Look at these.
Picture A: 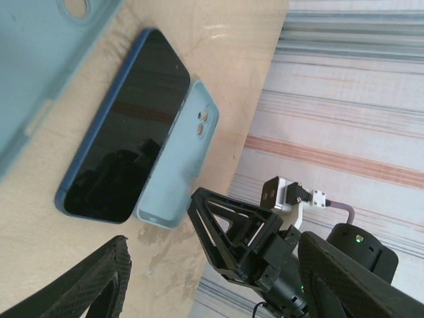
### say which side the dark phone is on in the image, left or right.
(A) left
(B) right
A

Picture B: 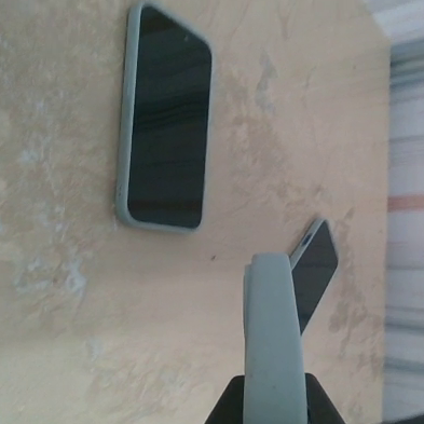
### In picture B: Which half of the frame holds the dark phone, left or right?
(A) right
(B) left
A

